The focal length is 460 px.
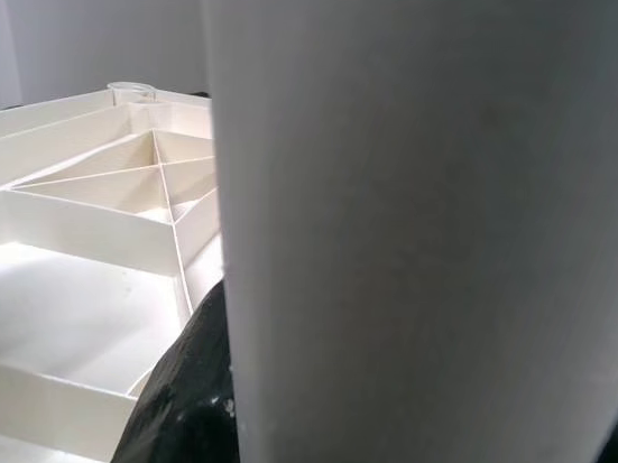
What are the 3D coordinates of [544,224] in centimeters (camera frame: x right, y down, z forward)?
(2.9, -0.1, 5.5)

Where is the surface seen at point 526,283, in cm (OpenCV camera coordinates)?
(2.8, 0.7, 5.8)

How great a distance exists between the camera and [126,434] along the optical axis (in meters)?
0.064

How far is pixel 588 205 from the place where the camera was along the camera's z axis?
0.054m

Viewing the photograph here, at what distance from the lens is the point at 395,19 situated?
0.160 ft

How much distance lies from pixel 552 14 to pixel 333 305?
0.043m

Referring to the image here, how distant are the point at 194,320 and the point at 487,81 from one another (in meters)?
0.054

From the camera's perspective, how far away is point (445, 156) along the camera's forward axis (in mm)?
52

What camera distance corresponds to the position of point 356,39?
0.050 meters

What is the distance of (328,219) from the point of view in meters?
0.058

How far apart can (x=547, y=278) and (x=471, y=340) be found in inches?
0.50

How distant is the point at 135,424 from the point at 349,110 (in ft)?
0.167

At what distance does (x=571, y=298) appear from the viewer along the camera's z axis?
58 millimetres

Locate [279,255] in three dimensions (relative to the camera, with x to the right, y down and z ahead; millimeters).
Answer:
(-4, 3, 61)

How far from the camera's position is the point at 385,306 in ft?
0.199

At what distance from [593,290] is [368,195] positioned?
0.032m

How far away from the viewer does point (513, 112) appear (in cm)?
5.0
